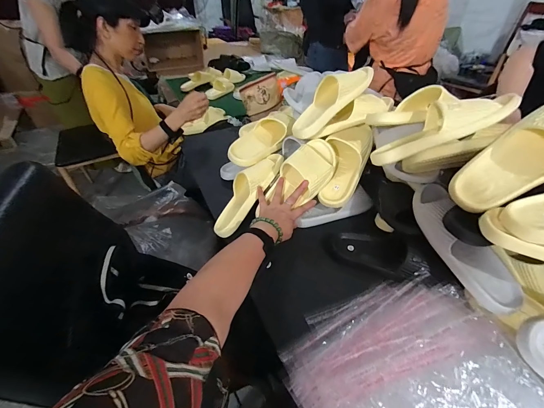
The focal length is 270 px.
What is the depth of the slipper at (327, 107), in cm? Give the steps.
Edges: (295, 137), (369, 67)
Real span parallel to the image plane ~ 24.9 cm
Span in pixels = sqrt((369 - 295)**2 + (137 - 67)**2) = 102 px
Depth = focal length * real span / span in pixels = 270 * 24.9 / 102 = 65.9 cm
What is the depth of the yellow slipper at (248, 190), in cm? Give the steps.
Edges: (278, 153), (215, 233)
Real span parallel to the image plane ~ 25.3 cm
Span in pixels = sqrt((278 - 215)**2 + (233 - 153)**2) = 102 px
Depth = focal length * real span / span in pixels = 270 * 25.3 / 102 = 67.0 cm
